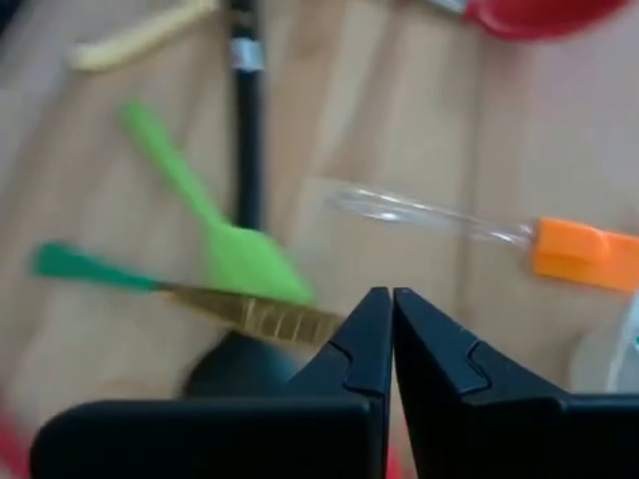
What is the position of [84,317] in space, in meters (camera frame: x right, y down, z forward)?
(-0.137, 0.046, 0.265)

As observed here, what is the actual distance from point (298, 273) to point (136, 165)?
139 mm

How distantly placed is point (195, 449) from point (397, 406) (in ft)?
0.646

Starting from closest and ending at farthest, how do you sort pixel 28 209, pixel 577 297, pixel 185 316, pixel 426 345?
pixel 426 345, pixel 577 297, pixel 185 316, pixel 28 209

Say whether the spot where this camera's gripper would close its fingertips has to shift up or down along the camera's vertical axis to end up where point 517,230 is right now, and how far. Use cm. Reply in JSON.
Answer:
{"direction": "up", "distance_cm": 2.3}

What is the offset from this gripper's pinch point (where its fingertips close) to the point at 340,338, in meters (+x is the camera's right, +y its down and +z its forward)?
(-0.016, 0.000, -0.031)

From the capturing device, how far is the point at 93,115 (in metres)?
0.324

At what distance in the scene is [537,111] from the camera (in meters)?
0.259

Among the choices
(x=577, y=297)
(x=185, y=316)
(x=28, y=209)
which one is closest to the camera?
(x=577, y=297)

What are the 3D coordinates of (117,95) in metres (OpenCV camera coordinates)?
(-0.146, -0.105, 0.327)

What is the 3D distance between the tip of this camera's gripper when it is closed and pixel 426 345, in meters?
0.034

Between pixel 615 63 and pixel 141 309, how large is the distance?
0.332m

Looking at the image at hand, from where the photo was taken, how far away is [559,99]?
0.852 feet

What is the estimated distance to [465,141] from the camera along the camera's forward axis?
261 millimetres

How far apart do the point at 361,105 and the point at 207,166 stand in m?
0.109

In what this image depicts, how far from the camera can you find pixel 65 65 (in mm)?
349

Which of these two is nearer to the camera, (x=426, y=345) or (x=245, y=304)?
(x=426, y=345)

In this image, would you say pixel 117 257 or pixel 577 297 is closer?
pixel 577 297

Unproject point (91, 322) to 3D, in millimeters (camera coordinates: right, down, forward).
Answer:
(-132, 48, 263)

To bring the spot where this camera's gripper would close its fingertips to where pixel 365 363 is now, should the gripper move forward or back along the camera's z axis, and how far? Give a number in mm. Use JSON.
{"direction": "back", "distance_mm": 41}

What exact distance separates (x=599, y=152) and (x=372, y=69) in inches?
6.08

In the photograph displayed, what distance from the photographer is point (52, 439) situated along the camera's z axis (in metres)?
0.036

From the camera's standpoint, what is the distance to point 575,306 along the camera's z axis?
0.702ft

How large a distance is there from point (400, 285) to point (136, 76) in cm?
25.0

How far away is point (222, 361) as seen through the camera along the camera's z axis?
214 mm

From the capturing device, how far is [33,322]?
0.886 ft

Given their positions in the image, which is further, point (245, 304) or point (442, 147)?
point (442, 147)
